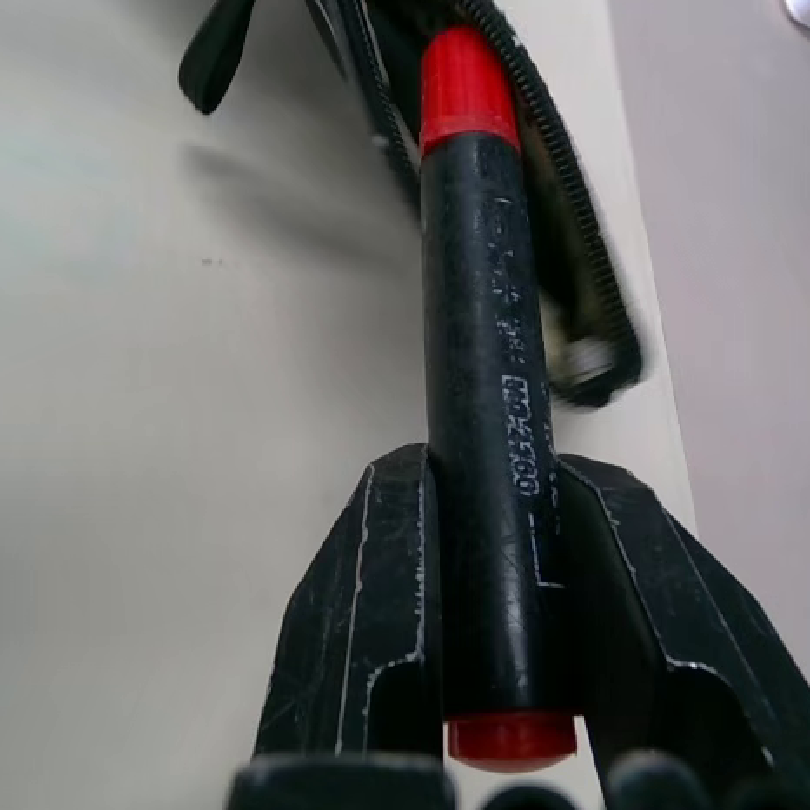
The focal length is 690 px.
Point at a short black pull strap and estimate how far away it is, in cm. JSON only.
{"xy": [211, 61], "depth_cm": 18.2}
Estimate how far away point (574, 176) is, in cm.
14.0
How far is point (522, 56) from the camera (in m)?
0.12
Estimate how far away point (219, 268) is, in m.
0.21
